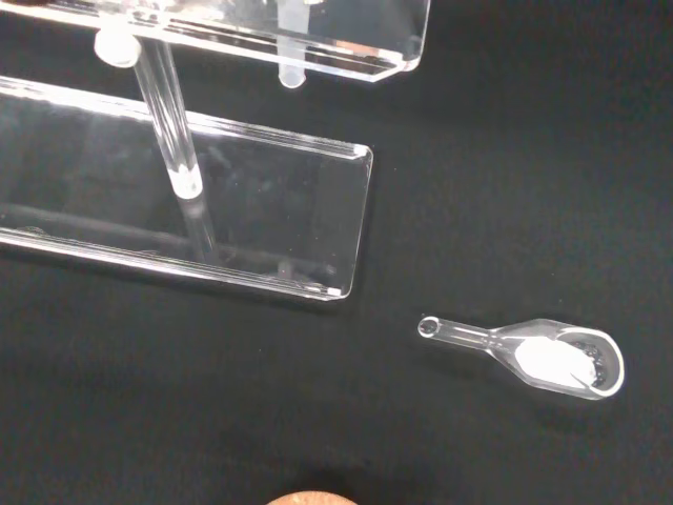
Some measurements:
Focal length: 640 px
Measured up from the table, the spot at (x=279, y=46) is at 18.0 cm.
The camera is 33.1 cm above the table.
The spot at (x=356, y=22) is 18.4 cm above the table.
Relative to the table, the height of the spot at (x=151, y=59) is 11.9 cm.
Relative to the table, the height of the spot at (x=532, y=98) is 0.0 cm.
